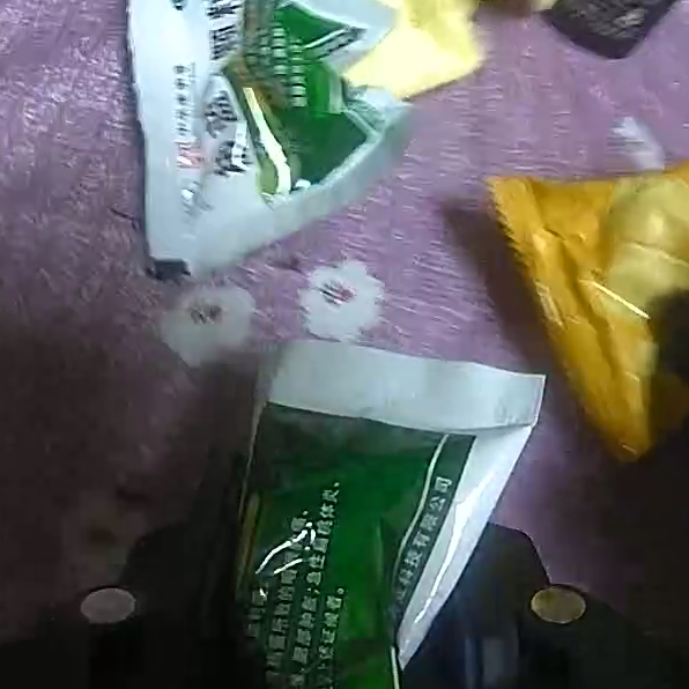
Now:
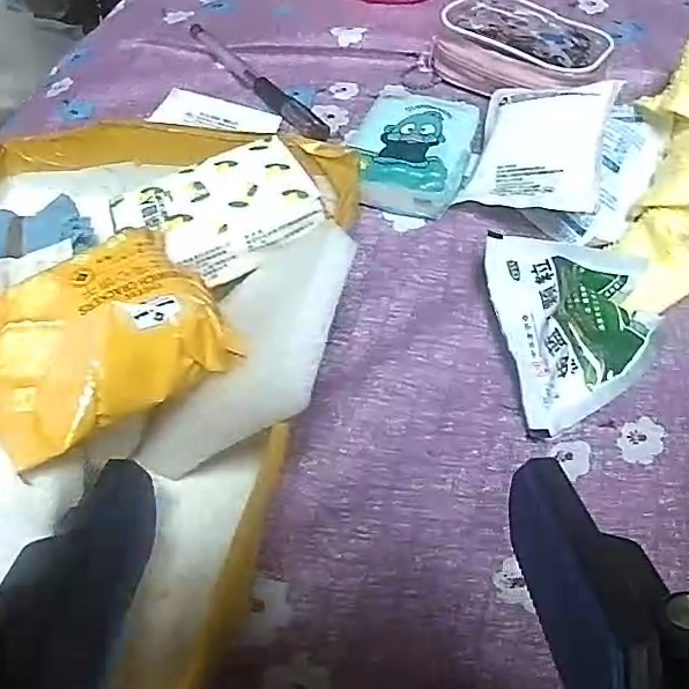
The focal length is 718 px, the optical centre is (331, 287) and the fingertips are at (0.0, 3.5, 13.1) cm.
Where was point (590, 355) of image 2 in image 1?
[274, 145]
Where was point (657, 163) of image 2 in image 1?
out of view
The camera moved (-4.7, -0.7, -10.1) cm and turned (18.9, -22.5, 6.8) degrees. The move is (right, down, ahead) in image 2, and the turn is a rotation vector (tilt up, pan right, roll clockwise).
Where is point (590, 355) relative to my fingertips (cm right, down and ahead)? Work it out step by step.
In image 1: (274, 145)
Lens distortion: too large to triangulate
Depth by eye ≈ 24.8 cm
Right of the camera ≈ 9.4 cm
Down from the camera ≈ 2.4 cm
Offset = (right, down, depth) - fingertips = (9.4, 2.4, 24.8) - (0.0, 3.5, 13.1) = (9.4, -1.1, 11.7) cm
Between the fingers? no
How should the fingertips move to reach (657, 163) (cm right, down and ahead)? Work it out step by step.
In image 1: out of view, so can't triangulate
Depth by eye ≈ 30.0 cm
Right of the camera ≈ 14.9 cm
Down from the camera ≈ -5.7 cm
Offset = (right, down, depth) - fingertips = (14.9, -5.7, 30.0) - (0.0, 3.5, 13.1) = (14.9, -9.2, 16.9) cm
Between the fingers? no
